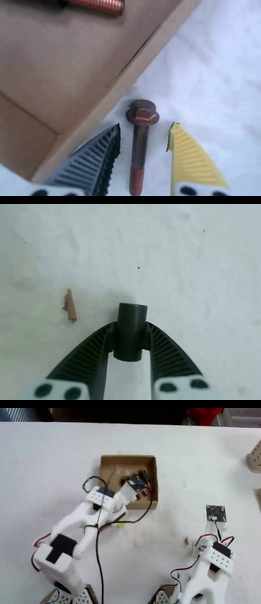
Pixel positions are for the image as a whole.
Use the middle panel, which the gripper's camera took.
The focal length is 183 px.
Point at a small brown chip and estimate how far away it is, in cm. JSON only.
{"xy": [69, 306], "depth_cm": 12.1}
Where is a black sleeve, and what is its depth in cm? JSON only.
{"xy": [131, 326], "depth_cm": 11.4}
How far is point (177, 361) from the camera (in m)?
0.091
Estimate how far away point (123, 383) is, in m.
0.135
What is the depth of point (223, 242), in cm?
12.7
